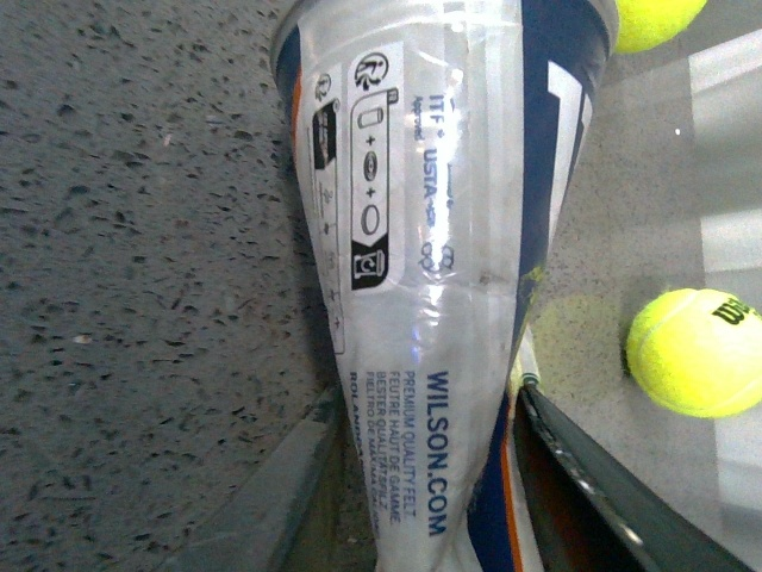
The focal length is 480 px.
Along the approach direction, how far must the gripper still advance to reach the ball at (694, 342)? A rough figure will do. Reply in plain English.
Looking down the gripper's axis, the fingertips are behind the ball at (694, 342) by 11 centimetres.

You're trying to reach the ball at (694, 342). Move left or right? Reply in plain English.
The side of the gripper that the ball at (694, 342) is on is the right.

